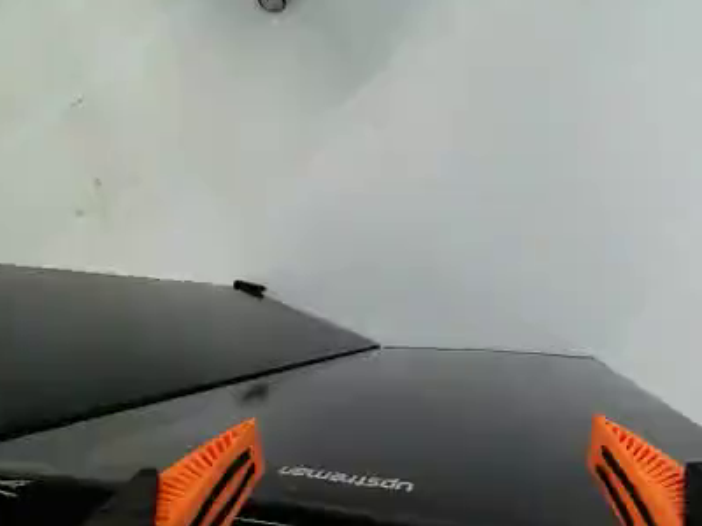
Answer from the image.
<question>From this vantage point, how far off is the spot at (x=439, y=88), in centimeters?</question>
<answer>99.5 centimeters</answer>
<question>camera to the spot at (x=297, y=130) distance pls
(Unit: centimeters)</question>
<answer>112.7 centimeters</answer>
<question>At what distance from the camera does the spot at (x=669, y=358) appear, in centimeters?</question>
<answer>72.7 centimeters</answer>
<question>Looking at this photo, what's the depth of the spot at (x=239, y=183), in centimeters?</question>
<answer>117.7 centimeters</answer>
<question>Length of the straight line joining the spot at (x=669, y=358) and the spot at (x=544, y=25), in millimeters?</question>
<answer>743 millimeters</answer>
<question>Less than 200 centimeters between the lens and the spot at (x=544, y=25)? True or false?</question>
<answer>true</answer>
